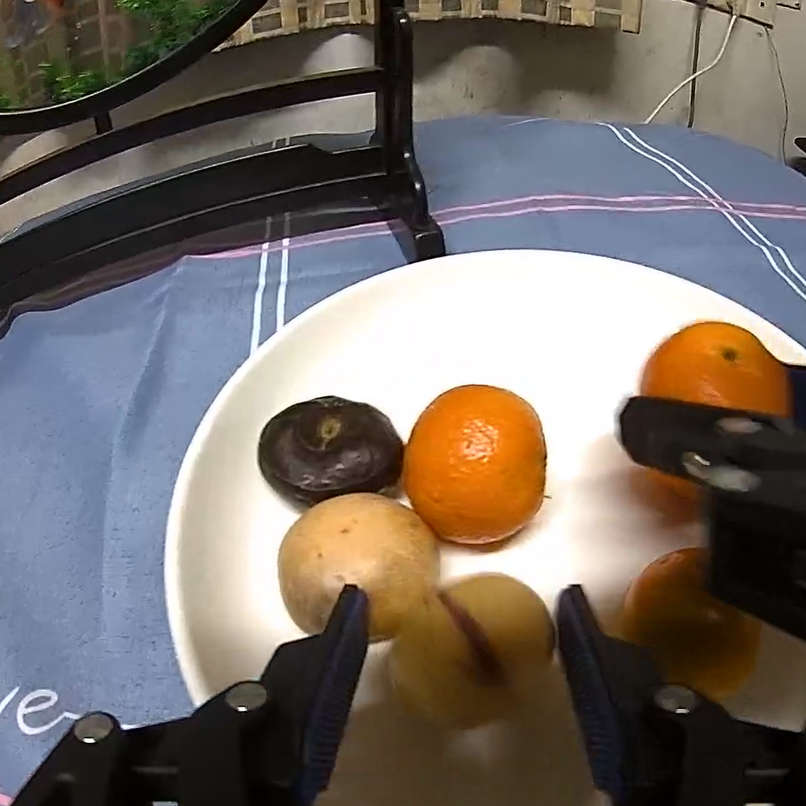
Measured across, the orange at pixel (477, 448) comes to 4 centimeters.
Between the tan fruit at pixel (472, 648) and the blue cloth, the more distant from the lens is the blue cloth.
